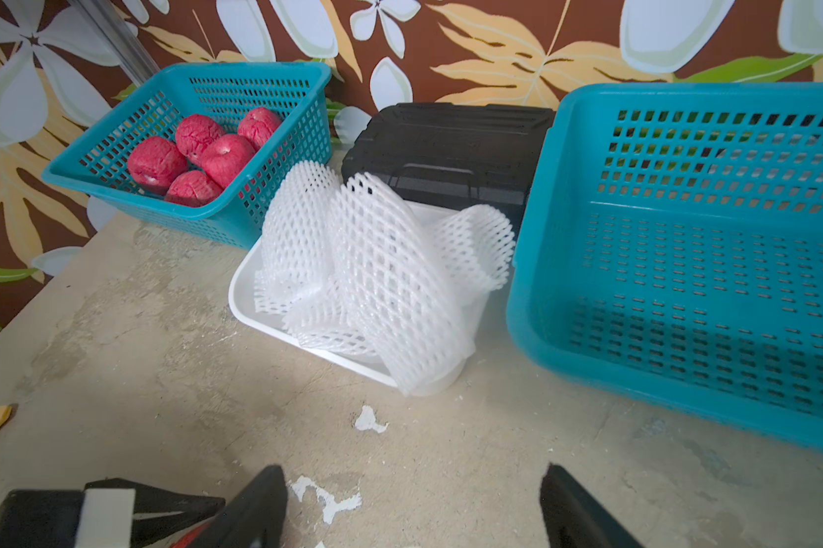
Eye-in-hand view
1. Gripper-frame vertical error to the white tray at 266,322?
6.6 centimetres down
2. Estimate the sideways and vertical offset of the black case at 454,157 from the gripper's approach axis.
4.2 centimetres right, 5.3 centimetres up
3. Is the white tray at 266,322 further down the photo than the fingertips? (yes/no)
No
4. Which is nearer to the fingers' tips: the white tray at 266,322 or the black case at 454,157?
The white tray
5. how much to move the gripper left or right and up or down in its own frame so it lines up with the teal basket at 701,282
25.7 centimetres right, 3.6 centimetres down
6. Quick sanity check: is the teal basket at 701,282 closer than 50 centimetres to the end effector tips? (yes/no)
Yes
